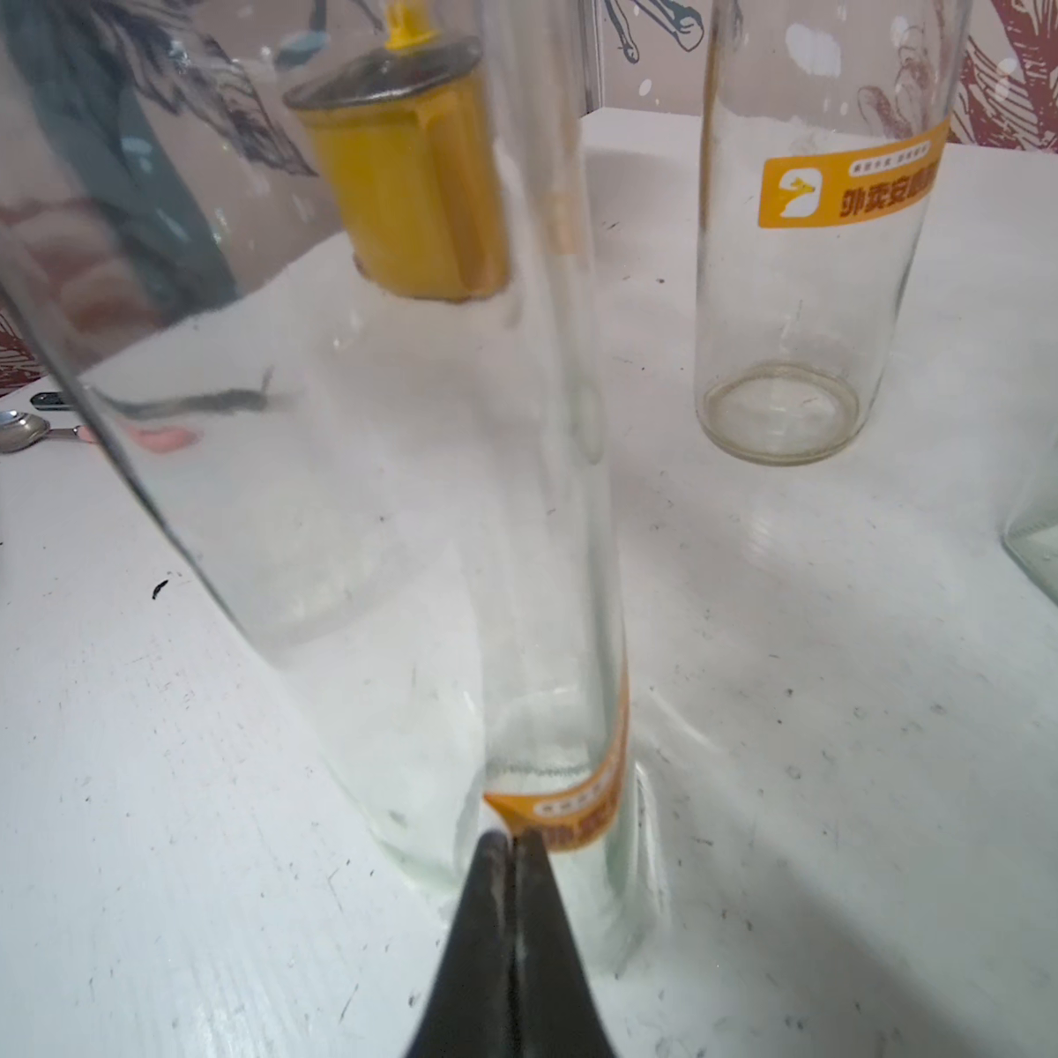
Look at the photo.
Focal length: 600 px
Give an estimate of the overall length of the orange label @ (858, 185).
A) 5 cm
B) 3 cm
A
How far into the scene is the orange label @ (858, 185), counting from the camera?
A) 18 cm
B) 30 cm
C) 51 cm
A
